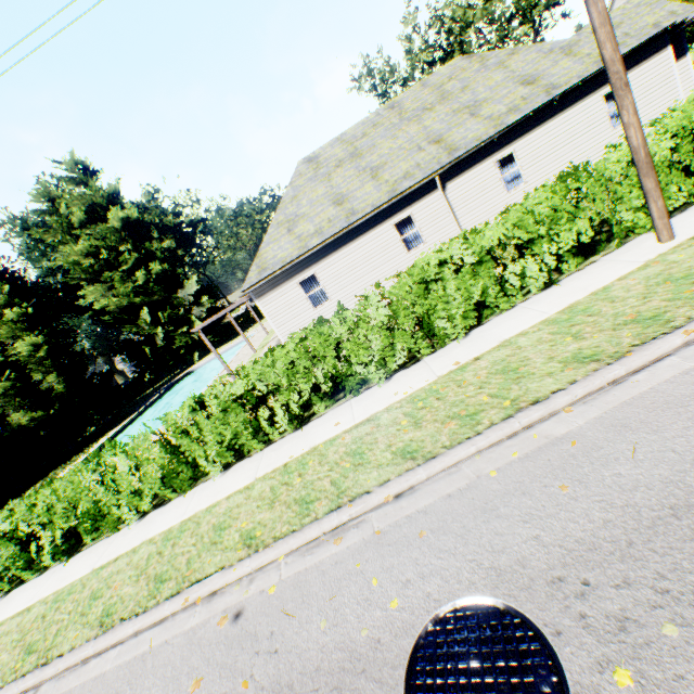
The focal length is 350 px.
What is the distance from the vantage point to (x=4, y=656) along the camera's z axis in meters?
5.97

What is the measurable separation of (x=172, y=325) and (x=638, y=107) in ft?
132

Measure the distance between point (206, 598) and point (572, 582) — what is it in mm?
4466

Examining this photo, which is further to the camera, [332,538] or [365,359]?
[365,359]

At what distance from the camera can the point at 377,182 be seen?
15.8m

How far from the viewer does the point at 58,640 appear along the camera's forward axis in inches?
218

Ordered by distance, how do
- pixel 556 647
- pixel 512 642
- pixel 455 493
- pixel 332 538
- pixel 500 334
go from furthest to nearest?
pixel 500 334 > pixel 332 538 > pixel 455 493 > pixel 512 642 > pixel 556 647

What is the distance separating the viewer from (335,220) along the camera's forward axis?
15602 mm

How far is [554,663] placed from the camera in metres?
2.31

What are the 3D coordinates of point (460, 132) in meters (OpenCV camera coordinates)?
(4.99, -9.44, 15.29)

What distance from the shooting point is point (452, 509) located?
381 cm

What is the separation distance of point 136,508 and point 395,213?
1407 cm

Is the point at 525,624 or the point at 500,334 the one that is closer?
the point at 525,624

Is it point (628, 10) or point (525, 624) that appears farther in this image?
point (628, 10)

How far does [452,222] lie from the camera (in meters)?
15.6

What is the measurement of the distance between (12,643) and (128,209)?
40.2 metres

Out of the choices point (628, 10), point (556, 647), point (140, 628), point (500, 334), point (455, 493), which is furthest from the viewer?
point (628, 10)

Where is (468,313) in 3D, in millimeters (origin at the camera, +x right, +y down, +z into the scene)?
(2472, -670, 7031)

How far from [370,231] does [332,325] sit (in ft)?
31.7

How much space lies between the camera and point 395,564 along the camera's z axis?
360cm

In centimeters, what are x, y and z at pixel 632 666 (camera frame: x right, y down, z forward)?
(174, 194, 211)

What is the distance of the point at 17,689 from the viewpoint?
5043 millimetres

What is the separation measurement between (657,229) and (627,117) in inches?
76.8
